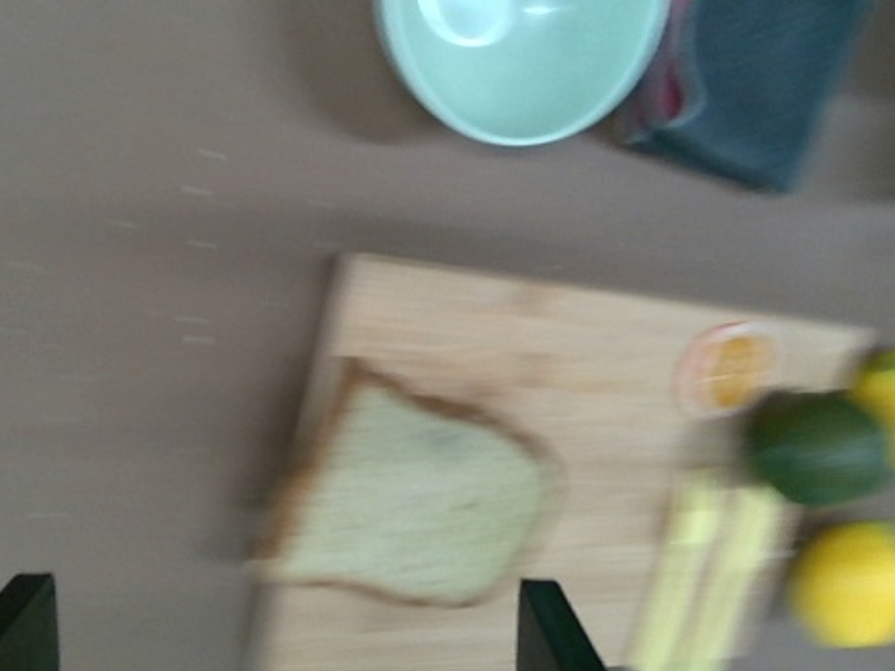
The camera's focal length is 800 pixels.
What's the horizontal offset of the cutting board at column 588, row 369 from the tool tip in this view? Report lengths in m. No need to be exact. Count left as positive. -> -0.14
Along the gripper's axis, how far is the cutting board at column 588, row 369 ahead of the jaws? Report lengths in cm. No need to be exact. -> 26
